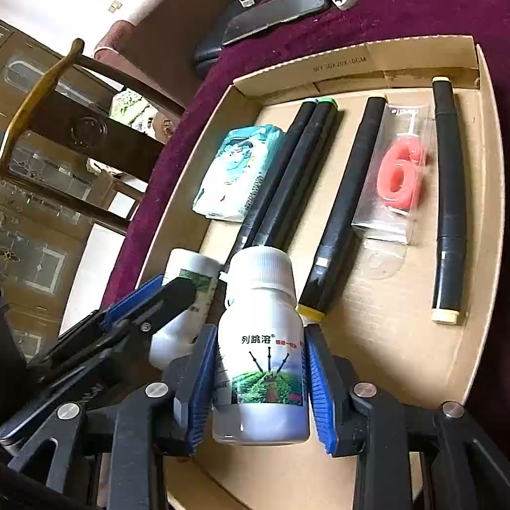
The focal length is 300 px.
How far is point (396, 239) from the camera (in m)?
0.14
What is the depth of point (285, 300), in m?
0.12
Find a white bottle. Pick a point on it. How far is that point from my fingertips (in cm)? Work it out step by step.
Where the fingertips would meet: pixel (260, 341), depth ≈ 12.9 cm
White bottle: pixel (261, 399), depth ≈ 9.1 cm
Ahead = object depth - fingertip depth = 9.1 - 12.9 = -3.8 cm
Right of the fingertips ≈ 0.0 cm
Down from the fingertips ≈ 0.9 cm
Straight-line distance = √(ahead² + right² + down²) = √((-3.8)² + 0.0² + 0.9²) = 3.9 cm
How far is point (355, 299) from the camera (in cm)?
14.4
